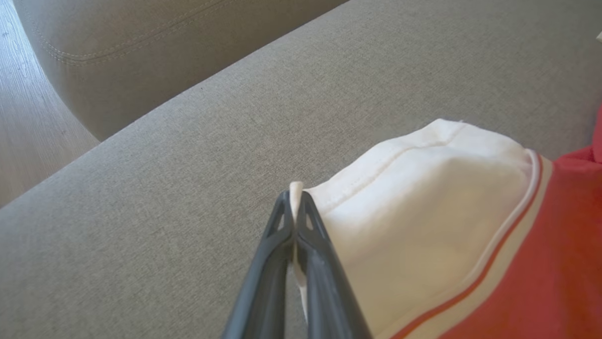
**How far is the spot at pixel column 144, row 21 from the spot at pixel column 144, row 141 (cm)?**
16.4 centimetres

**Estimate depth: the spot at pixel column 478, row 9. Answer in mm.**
195 millimetres

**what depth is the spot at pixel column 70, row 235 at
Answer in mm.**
127 millimetres

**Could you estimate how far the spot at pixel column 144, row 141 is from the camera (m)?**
0.154 metres

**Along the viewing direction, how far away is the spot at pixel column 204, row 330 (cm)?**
10.7 centimetres

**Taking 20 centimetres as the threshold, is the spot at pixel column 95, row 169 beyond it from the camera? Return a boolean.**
false

